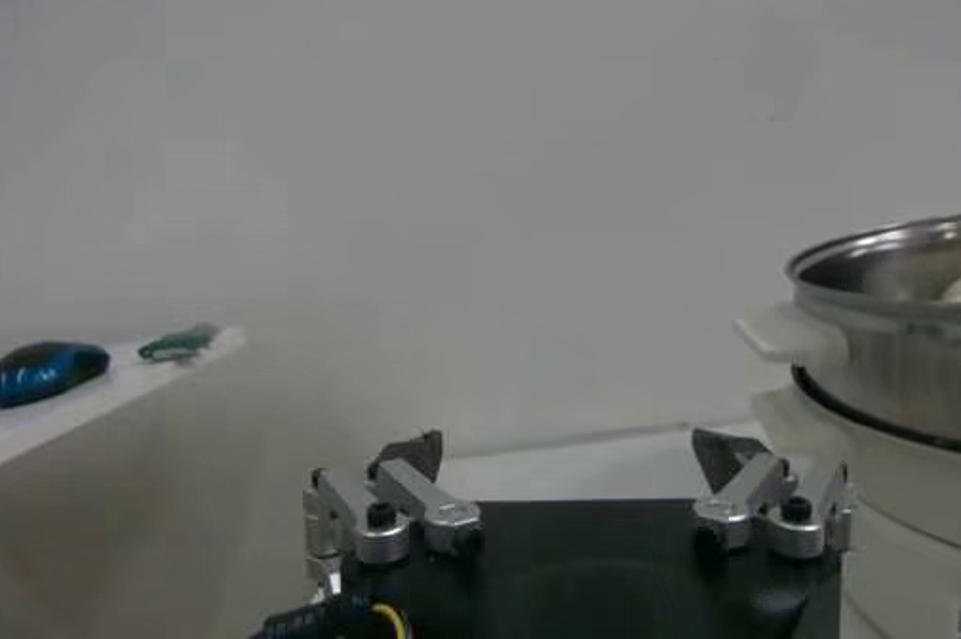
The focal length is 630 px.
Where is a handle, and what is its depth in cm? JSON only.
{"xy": [790, 339], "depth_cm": 35.5}
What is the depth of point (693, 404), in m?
0.72
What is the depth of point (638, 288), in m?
0.69
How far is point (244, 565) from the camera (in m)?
0.79
